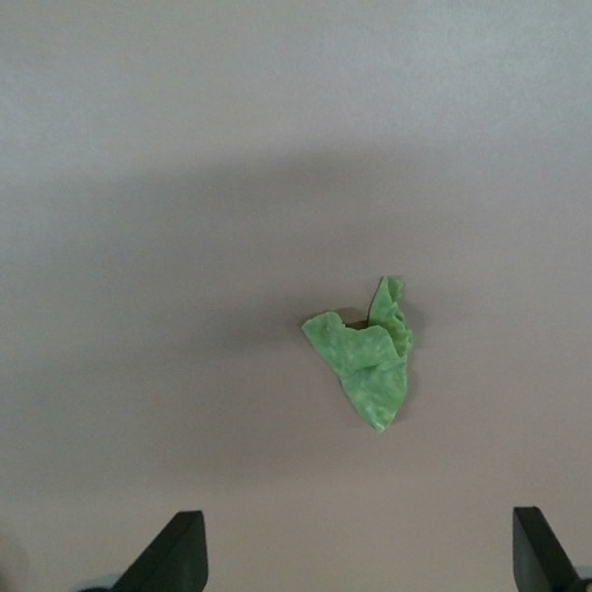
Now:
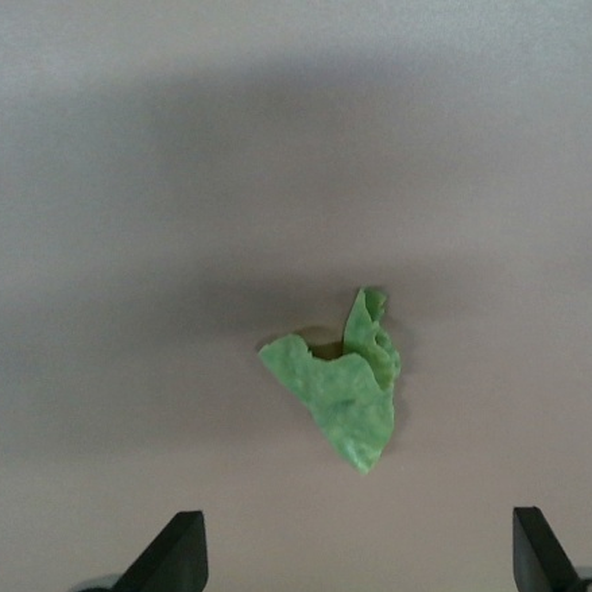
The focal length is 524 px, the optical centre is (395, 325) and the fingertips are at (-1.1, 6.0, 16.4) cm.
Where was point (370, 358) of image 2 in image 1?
[390, 330]
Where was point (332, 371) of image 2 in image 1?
[360, 339]
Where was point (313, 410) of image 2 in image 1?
[342, 376]
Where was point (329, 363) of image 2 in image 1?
[358, 332]
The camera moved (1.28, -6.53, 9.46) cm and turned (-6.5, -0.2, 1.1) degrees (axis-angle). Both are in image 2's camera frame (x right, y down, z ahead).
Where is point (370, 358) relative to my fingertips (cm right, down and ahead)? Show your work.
Same point in image 1: (390, 330)
Lens distortion: small
Without the rotation = (390, 330) rotated by (6.5, 0.2, -1.1) degrees = (391, 270)
Parallax in y = 270 - 358 = -88 px
Pixels from centre = 270 - 325 = -55 px
Depth = (focal length * move down - pixels from centre * move ahead) / parallax = (524 * (-6.53) - (-55) * 9.46) / (-88) = (-3421.72 - (-520.3)) / (-88) = -2901.42 / (-88) = 33.0 cm
Right of the camera = (x - centre x) * depth / focal length = (370 - 395) * 33.0 / 524 = -1.6 cm
Down from the camera = (y - centre y) * depth / focal length = (358 - 325) * 33.0 / 524 = 2.1 cm
Offset = (right, down, depth) - fingertips = (-1.6, 2.1, 33.0) - (-1.1, 6.0, 16.4) = (-0.5, -3.9, 16.6) cm
Between the fingers? no
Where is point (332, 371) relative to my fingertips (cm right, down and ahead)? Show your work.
Same point in image 1: (360, 339)
Lens distortion: small
Without the rotation = (360, 339) rotated by (6.5, 0.2, -1.1) degrees = (361, 280)
Parallax in y = 280 - 371 = -91 px
Pixels from centre = 280 - 325 = -45 px
Depth = (focal length * move down - pixels from centre * move ahead) / parallax = (524 * (-6.53) - (-45) * 9.46) / (-91) = (-3421.72 - (-425.7)) / (-91) = -2996.02 / (-91) = 32.9 cm
Right of the camera = (x - centre x) * depth / focal length = (332 - 395) * 32.9 / 524 = -4.0 cm
Down from the camera = (y - centre y) * depth / focal length = (371 - 325) * 32.9 / 524 = 2.9 cm
Offset = (right, down, depth) - fingertips = (-4.0, 2.9, 32.9) - (-1.1, 6.0, 16.4) = (-2.9, -3.1, 16.5) cm
Between the fingers? no
